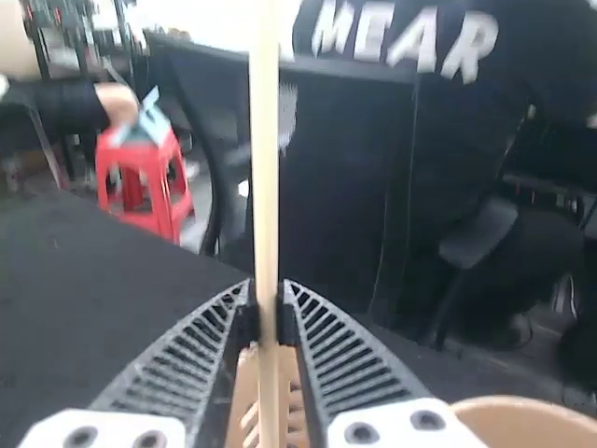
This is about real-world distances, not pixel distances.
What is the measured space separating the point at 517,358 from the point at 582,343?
156 millimetres

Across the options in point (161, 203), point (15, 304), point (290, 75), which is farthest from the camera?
point (161, 203)

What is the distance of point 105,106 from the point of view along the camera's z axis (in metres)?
1.52

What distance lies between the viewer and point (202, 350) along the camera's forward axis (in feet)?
0.32

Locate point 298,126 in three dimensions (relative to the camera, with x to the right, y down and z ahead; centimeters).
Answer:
(0.8, -11.6, 53.4)

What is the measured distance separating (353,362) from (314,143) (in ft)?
1.51

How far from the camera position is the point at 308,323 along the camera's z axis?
0.348 ft

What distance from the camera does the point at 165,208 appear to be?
1.49 meters

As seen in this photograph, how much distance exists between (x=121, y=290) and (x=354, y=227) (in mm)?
313

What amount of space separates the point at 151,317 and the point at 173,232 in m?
1.25

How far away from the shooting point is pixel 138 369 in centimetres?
9.0

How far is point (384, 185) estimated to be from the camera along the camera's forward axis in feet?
1.72

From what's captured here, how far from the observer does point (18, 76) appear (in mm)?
1596

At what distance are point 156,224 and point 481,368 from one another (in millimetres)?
1367

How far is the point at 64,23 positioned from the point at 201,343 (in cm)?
187.4

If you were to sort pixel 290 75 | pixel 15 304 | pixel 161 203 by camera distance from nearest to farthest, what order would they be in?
1. pixel 15 304
2. pixel 290 75
3. pixel 161 203

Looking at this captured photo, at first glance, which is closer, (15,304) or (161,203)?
(15,304)

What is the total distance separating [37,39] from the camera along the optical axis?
1568 millimetres

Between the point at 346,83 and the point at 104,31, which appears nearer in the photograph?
the point at 346,83

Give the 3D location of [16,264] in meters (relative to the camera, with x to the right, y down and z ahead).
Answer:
(-0.282, 0.047, 0.434)

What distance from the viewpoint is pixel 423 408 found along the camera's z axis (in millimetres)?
78

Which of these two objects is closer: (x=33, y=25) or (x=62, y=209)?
(x=62, y=209)

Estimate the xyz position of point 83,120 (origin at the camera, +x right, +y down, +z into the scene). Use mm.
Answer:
(-753, -350, 1531)
